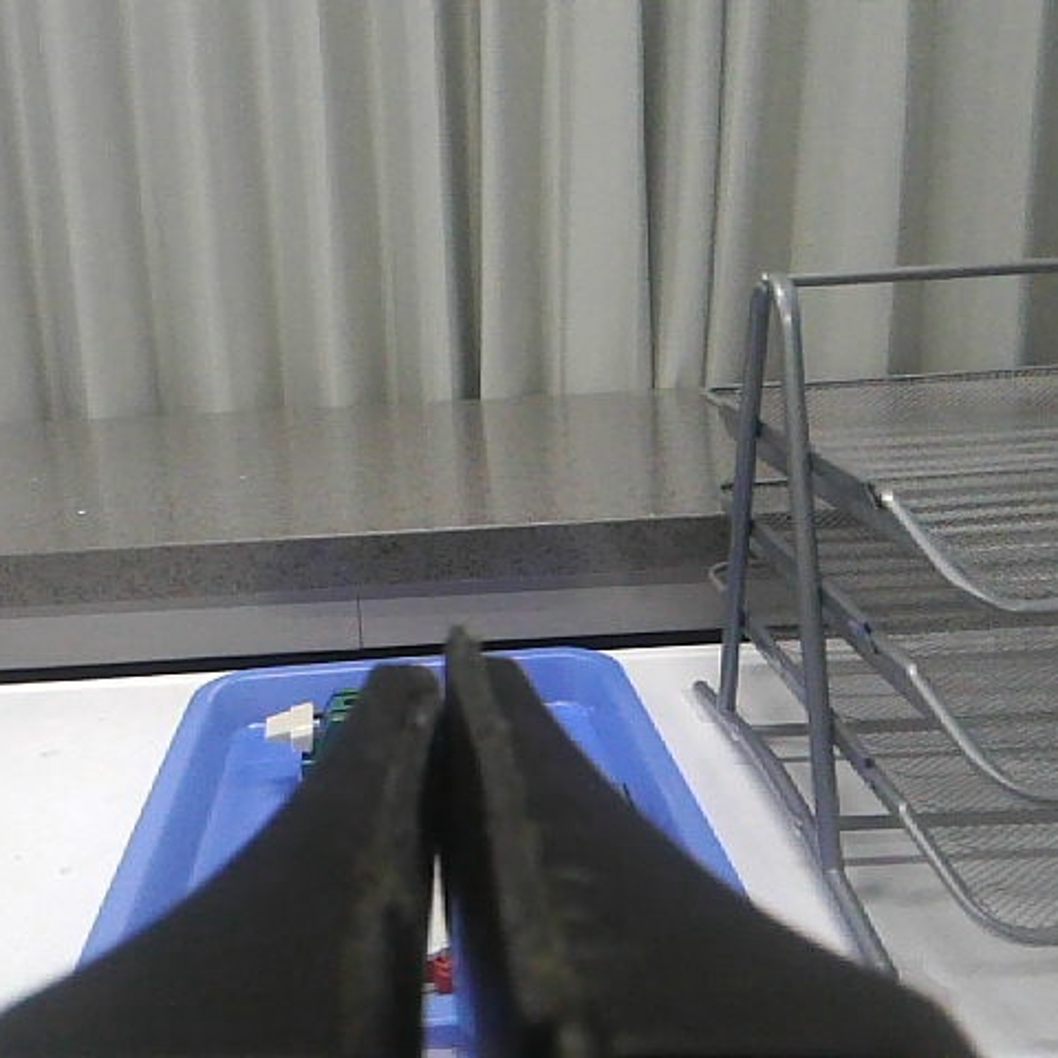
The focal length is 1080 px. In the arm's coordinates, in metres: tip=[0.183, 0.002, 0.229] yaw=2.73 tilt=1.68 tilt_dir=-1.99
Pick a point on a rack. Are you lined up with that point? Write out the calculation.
Rack: pixel (964, 571)
Where the gripper would land if lowered vertically: below the image
Error right in the image: about 0.185 m
Error up in the image: about 0.254 m
Image right, in the arm's axes = (cos(yaw), sin(yaw)) = (cos(2.73), sin(2.73)) = (-0.916, 0.400)
Image up, in the arm's axes = (-sin(yaw), cos(yaw)) = (-0.400, -0.916)
Move = error right * image right + error up * image up = 0.185 * (-0.916, 0.400) + 0.254 * (-0.400, -0.916) = (-0.271, -0.159) m
Target = tip + move = (0.183, 0.002) + (-0.271, -0.159) = (-0.088, -0.157) m
Length of the move = sqrt((-0.271)^2 + (-0.159)^2) = 0.314 m
Lined up (within 0.02 m)? 0.314 >= 0.02, so no
